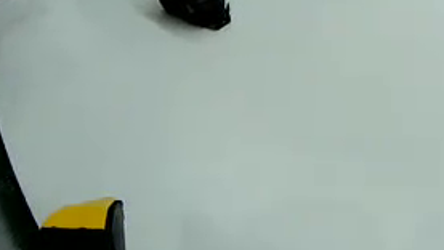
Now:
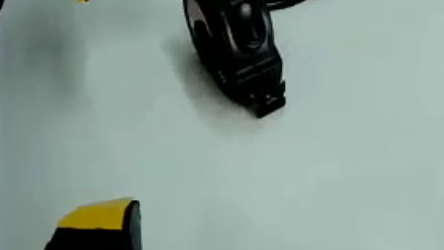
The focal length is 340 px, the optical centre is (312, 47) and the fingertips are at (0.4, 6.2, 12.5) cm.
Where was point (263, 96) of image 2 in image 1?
[217, 17]
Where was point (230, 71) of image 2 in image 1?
[194, 3]
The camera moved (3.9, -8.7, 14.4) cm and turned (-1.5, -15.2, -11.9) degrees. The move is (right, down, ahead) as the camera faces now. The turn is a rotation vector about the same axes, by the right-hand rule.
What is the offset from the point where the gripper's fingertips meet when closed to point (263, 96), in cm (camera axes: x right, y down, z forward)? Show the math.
Same point in image 1: (217, 17)
Lens distortion: small
Without the rotation = (217, 17) rotated by (1.5, 15.2, 11.9) degrees = (318, 0)
Shift in y = 0 − 96 = -96 px
Pixels from centre = 0 − 47 = -47 px
Depth = (focal length × move down − pixels from centre × move ahead) ÷ shift = (340 × (-8.7) − (-47) × 14.4) ÷ (-96) = (-2958 − (-676.8)) ÷ (-96) = -2281.2 ÷ (-96) = 23.8 cm
Right of the camera = (x − centre x) × depth ÷ focal length = (263 − 312) × 23.8 ÷ 340 = -3.4 cm
Down from the camera = (y − centre y) × depth ÷ focal length = (96 − 47) × 23.8 ÷ 340 = 3.4 cm
From the fingertips = (right, down, depth) − fingertips = (-3.4, 3.4, 23.8) − (0.4, 6.2, 12.5) = (-3.8, -2.8, 11.3) cm
Would closing now pinch that exact spot? no
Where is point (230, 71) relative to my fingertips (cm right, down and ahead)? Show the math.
Same point in image 1: (194, 3)
Lens distortion: small
Without the rotation = (194, 3) rotated by (1.5, 15.2, 11.9) degrees = (299, -17)
Shift in y = -17 − 71 = -88 px
Pixels from centre = -17 − 47 = -64 px
Depth = (focal length × move down − pixels from centre × move ahead) ÷ shift = (340 × (-8.7) − (-64) × 14.4) ÷ (-88) = (-2958 − (-921.6)) ÷ (-88) = -2036.4 ÷ (-88) = 23.1 cm
Right of the camera ≈ -5.8 cm
Down from the camera ≈ 1.7 cm
From the fingertips = (right, down, depth) − fingertips = (-5.8, 1.7, 23.1) − (0.4, 6.2, 12.5) = (-6.2, -4.5, 10.6) cm
Would closing now pinch that exact spot? no
